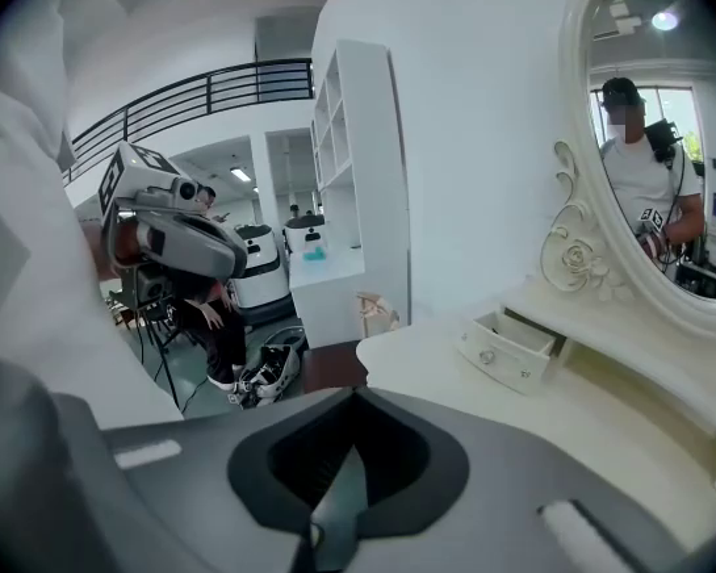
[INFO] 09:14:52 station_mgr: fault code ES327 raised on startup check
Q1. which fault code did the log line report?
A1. ES327

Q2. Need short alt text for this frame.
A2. Gripper view beside a white vanity table

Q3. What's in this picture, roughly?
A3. A wrist-camera view of a room with a cream vanity and ornate mirror on the right, a white shelf unit in the middle, and a seated person and white machines in the background.

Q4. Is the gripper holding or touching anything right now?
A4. It doesn't appear to be holding anything.

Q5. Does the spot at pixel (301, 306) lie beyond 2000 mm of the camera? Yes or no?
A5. No.

